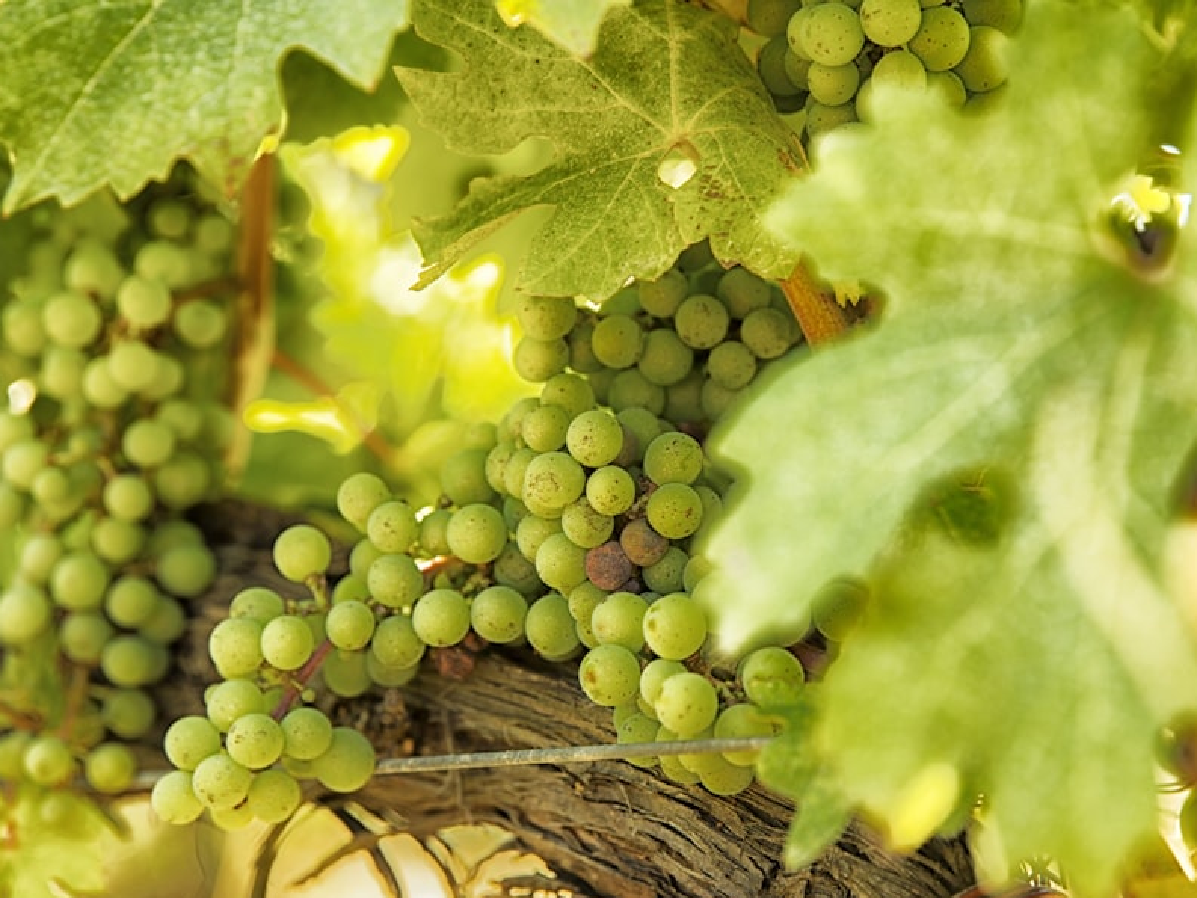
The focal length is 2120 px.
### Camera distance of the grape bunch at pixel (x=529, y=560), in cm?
44.1cm

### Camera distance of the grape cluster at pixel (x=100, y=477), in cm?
51.7cm

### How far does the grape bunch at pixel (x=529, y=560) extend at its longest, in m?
0.161m

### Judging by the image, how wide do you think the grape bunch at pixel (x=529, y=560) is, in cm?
8.9cm

